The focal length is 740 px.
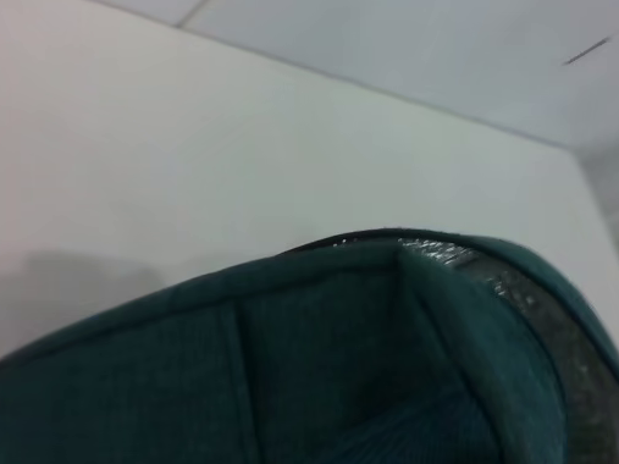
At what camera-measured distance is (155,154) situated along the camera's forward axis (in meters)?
0.41

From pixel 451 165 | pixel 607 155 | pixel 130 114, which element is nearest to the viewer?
pixel 130 114

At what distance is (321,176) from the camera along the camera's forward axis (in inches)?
20.70

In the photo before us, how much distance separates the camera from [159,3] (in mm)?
441

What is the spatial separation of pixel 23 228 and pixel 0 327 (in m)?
0.05

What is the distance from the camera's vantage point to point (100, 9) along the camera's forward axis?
0.43 meters

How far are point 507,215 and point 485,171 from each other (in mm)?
48

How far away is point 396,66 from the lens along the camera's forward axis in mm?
596

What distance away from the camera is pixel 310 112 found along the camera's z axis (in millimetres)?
546

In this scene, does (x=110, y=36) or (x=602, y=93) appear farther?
(x=602, y=93)

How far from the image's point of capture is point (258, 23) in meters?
0.49

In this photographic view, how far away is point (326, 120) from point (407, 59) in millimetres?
90

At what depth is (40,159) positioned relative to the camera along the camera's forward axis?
0.36 metres

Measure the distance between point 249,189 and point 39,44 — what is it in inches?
5.71

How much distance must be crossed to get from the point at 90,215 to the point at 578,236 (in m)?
0.62

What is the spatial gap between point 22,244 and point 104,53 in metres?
0.13

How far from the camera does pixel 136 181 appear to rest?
39.7 centimetres

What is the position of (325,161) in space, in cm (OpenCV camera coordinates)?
(1.1, -5.1, 53.5)

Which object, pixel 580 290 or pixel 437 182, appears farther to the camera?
pixel 580 290

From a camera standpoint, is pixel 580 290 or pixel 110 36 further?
pixel 580 290

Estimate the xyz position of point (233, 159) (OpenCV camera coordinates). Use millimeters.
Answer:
(-47, -45, 463)

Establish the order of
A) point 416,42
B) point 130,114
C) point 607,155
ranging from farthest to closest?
1. point 607,155
2. point 416,42
3. point 130,114

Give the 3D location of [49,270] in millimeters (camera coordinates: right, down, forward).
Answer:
(-117, 17, 339)
